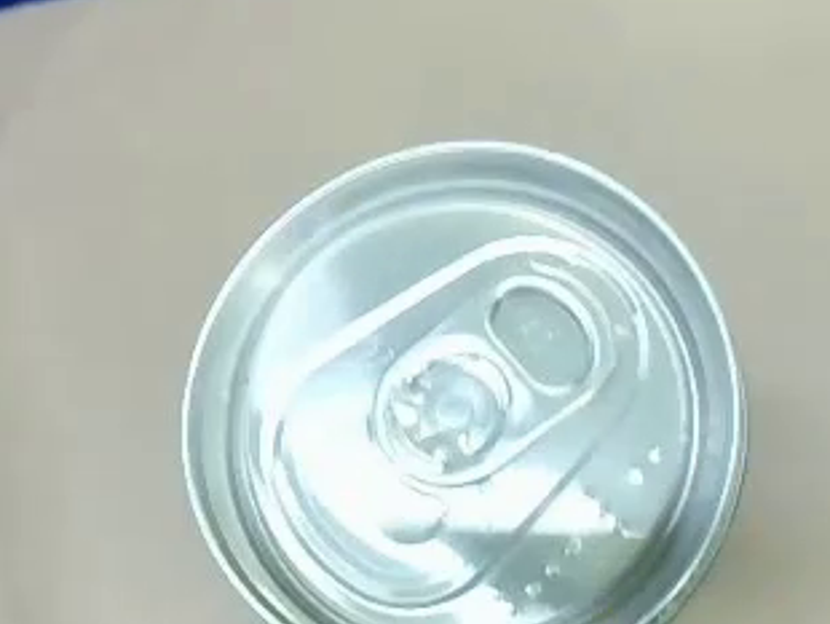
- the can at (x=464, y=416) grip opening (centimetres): 6
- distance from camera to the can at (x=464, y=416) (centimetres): 9
